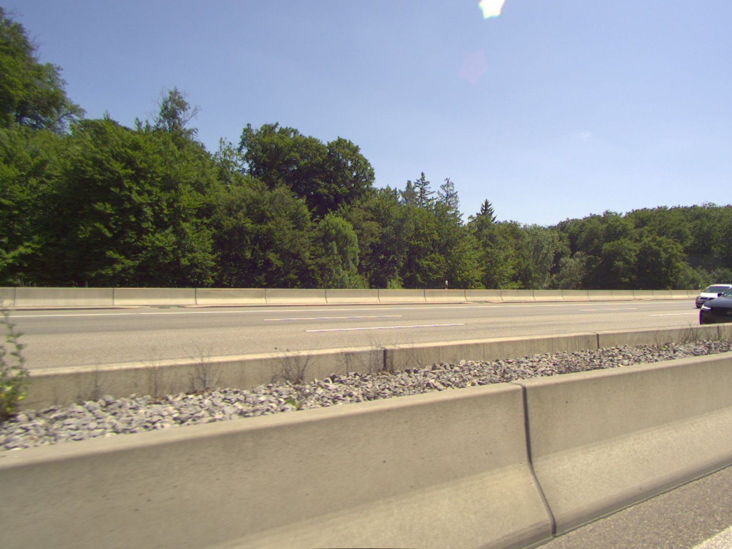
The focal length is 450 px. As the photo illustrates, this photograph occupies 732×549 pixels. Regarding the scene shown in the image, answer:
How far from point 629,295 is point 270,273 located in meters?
32.6

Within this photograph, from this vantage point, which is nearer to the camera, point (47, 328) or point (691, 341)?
point (691, 341)

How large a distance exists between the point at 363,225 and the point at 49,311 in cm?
4538

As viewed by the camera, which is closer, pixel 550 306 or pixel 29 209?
pixel 550 306

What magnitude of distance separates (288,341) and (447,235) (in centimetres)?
6170

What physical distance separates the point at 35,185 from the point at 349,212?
118ft

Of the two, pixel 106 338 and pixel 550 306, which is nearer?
pixel 106 338

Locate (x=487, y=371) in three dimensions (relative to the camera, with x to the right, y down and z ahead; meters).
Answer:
(1.19, 0.91, 4.38)

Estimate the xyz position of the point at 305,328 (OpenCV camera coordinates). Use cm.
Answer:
(-169, 147, 1272)

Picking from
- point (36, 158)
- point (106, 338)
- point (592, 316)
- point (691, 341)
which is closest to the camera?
point (691, 341)

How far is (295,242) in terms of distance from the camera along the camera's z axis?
42.0m

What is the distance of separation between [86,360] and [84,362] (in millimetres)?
178

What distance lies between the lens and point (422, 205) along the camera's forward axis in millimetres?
72138

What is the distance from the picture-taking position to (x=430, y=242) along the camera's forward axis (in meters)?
74.0

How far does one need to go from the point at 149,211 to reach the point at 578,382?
38.3 meters

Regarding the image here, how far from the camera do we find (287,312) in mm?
17687

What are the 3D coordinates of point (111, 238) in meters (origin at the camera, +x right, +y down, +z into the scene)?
(-18.79, -2.58, 33.36)

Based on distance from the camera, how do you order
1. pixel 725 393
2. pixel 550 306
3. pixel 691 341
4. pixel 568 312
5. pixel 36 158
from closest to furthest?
1. pixel 725 393
2. pixel 691 341
3. pixel 568 312
4. pixel 550 306
5. pixel 36 158

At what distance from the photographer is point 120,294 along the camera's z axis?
20.4 metres

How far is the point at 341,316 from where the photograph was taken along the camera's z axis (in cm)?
1631

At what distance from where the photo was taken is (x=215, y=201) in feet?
134

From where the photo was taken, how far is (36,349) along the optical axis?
332 inches

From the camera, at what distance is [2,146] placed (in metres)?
34.3
